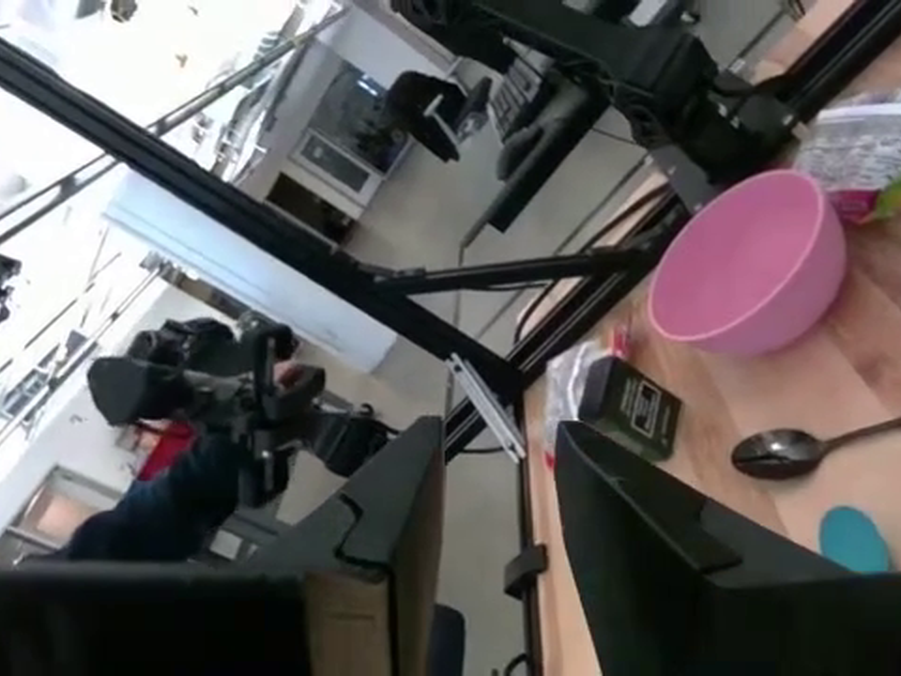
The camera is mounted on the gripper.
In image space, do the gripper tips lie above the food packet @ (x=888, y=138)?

Nope.

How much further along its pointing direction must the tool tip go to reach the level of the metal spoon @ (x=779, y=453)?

About 25 centimeters, forward only.

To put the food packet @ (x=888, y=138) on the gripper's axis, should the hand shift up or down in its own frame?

Move up.

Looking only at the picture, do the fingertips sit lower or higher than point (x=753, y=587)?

The fingertips are higher in the picture.

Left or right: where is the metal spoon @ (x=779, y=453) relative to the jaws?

Easy: right.

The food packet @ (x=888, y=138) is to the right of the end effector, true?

Yep.

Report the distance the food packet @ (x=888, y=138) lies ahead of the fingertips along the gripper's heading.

34 centimeters ahead.

